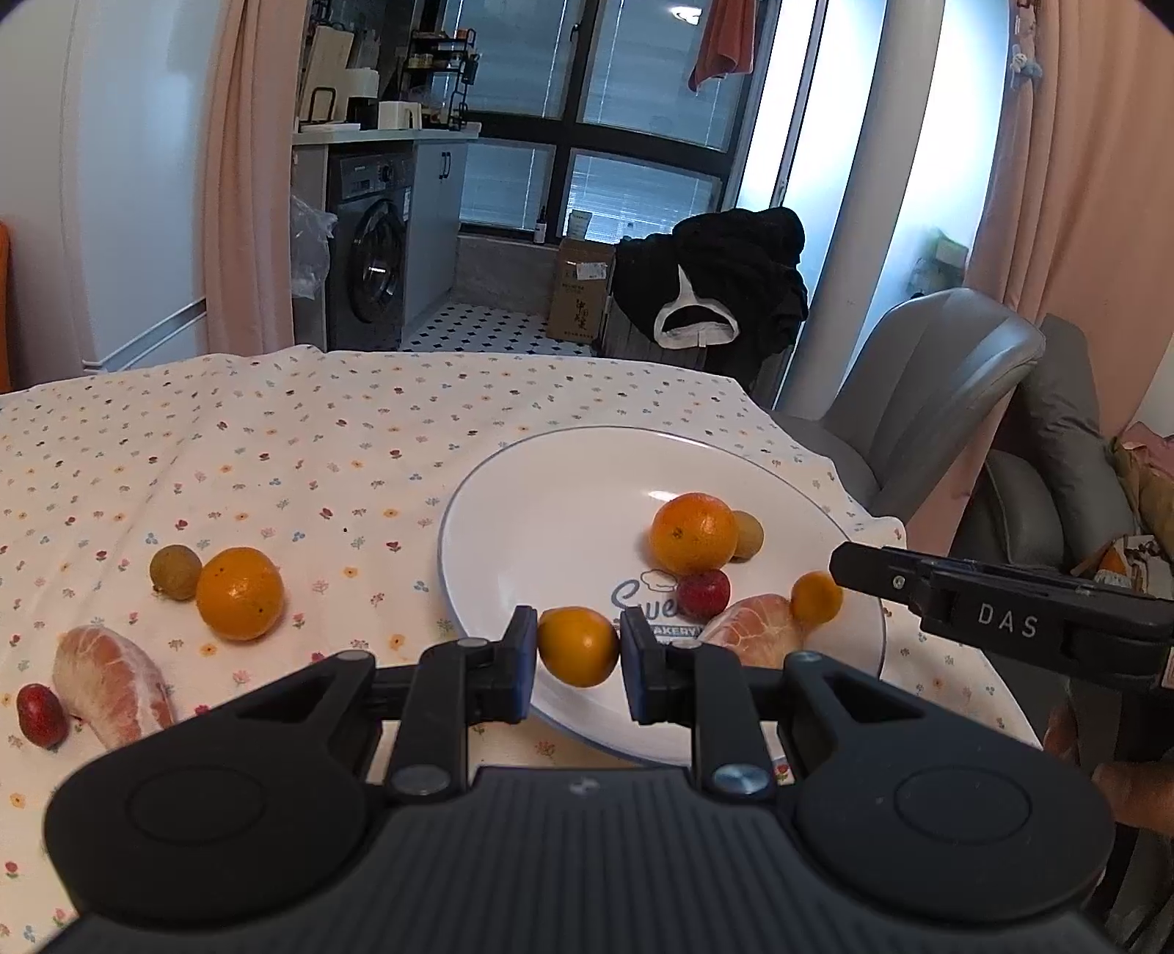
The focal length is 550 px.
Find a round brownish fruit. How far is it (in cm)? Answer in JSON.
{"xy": [747, 534], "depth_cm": 27.9}
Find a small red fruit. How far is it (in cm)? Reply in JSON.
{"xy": [703, 595], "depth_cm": 24.3}
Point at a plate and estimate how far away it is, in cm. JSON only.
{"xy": [470, 514], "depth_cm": 24.2}
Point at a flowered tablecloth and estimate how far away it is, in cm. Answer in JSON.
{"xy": [294, 441], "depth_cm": 31.6}
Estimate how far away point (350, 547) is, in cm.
25.3
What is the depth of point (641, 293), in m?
1.098
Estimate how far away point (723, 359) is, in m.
1.142
